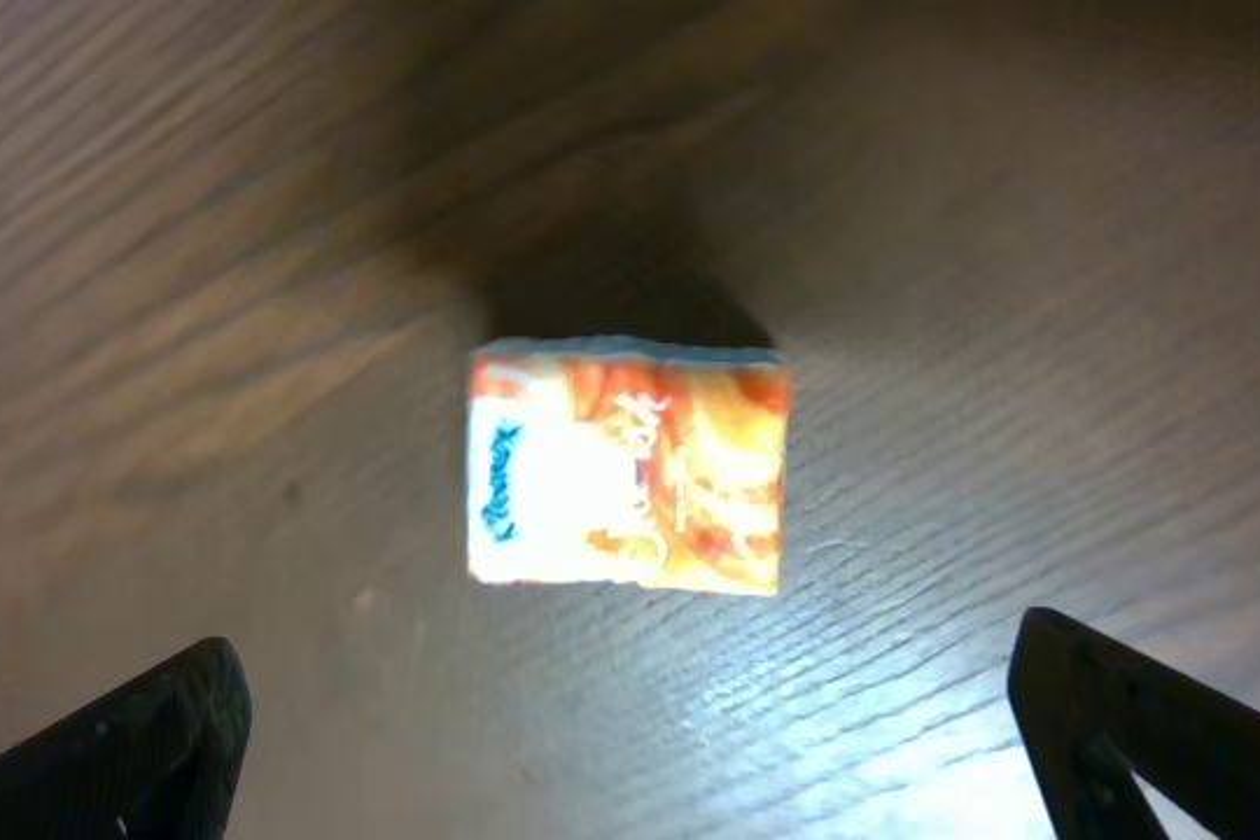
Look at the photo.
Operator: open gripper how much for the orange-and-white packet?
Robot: Looks like 6.8 cm.
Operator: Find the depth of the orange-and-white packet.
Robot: Depth: 16.3 cm.
